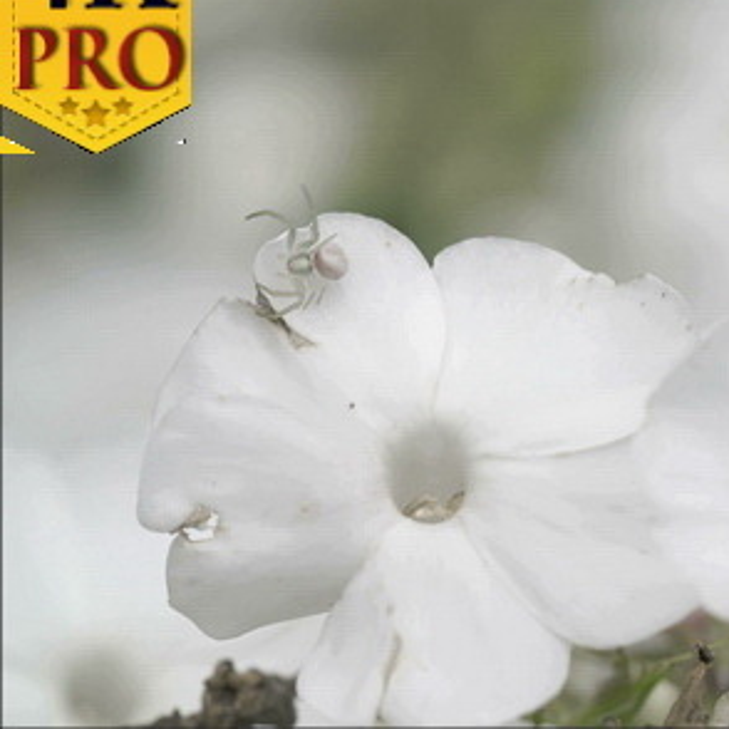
Grasp planning: width of the white petal at [259, 479], in mm? No need to be exact.

16

Camera-to-flower center at [427, 472] range, in mm? No need to be exact.

147

Please tell me the depth of the crab spider at [301, 264] as seen from the camera. Use mm. No need to be exact.

147

